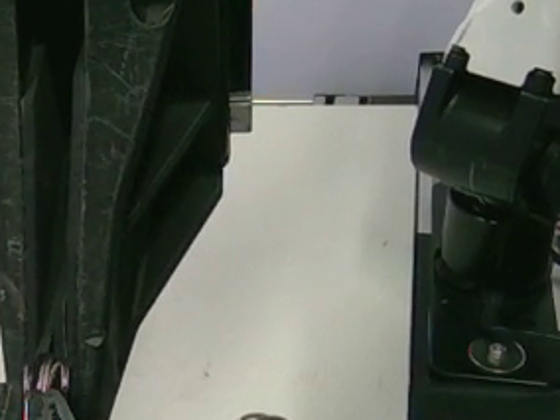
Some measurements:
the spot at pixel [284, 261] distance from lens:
0.625 m.
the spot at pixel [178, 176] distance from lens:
0.190 m.
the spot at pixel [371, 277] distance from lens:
0.611 m.
